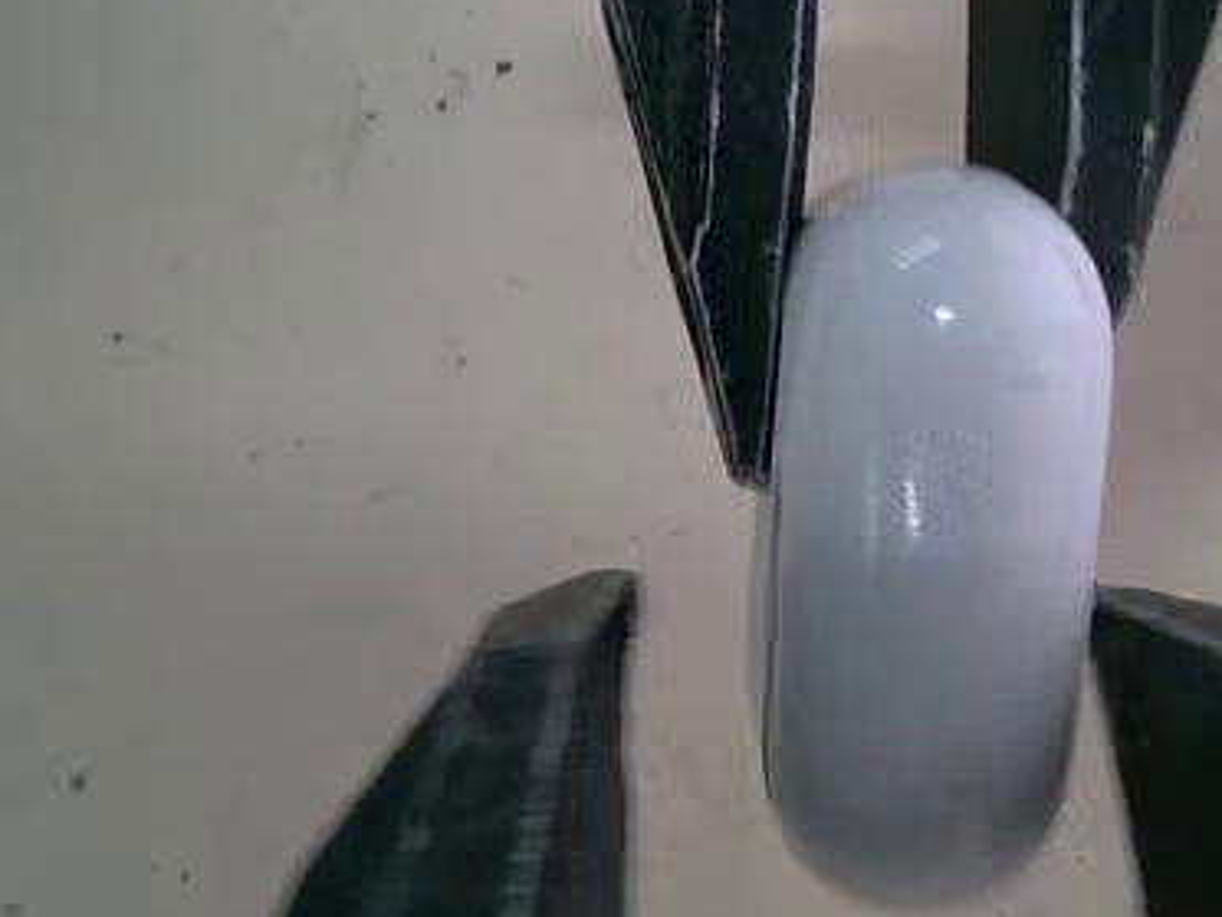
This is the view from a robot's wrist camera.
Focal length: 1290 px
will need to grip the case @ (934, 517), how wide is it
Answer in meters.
The breadth of the case @ (934, 517) is about 0.022 meters.
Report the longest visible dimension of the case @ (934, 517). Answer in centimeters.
End to end, the case @ (934, 517) spans about 4.9 centimeters.
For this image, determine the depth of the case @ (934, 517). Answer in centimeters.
Along the camera's viewing axis, the case @ (934, 517) is 8.2 centimeters out.
